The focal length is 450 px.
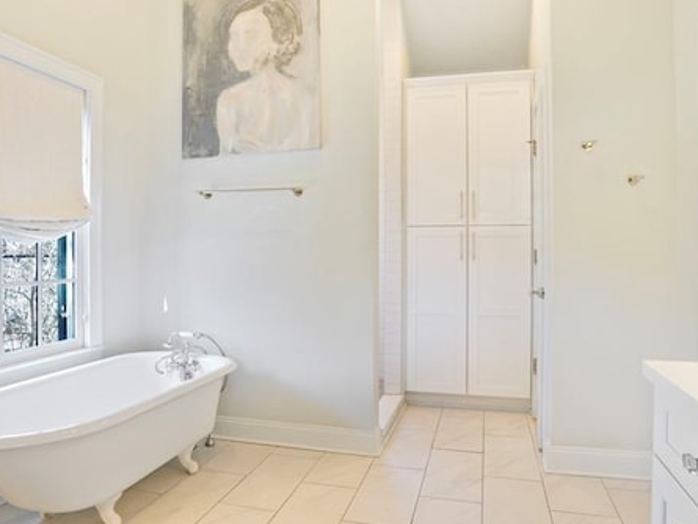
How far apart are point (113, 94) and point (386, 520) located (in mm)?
2728

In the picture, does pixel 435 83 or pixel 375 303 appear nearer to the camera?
pixel 375 303

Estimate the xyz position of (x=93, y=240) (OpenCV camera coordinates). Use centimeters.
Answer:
(-145, -12, 264)

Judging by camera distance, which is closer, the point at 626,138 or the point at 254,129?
the point at 626,138

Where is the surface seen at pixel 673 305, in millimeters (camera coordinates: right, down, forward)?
(1609, 212, 2163)

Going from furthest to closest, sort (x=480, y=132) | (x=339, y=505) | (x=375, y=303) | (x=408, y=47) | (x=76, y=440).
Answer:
(x=408, y=47), (x=480, y=132), (x=375, y=303), (x=339, y=505), (x=76, y=440)

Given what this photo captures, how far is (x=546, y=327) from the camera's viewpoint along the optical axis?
93.7 inches

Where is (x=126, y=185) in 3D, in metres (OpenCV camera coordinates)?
(-1.37, -0.47, 2.83)

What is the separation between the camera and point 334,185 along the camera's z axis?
8.63ft

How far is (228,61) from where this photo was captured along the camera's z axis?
2.78 meters

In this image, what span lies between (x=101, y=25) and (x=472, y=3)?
2690 mm

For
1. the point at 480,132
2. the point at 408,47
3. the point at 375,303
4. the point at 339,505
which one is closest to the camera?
the point at 339,505

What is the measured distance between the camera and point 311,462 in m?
2.53

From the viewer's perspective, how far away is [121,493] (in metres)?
2.04

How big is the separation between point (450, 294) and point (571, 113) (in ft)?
4.95

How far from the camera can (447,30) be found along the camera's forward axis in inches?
147

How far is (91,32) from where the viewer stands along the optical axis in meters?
2.58

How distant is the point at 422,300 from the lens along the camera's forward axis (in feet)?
11.0

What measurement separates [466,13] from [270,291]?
278cm

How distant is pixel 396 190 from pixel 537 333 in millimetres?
1411

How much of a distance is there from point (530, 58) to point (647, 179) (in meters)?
1.70

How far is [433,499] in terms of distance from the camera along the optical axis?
6.89ft

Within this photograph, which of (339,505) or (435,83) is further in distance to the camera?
(435,83)
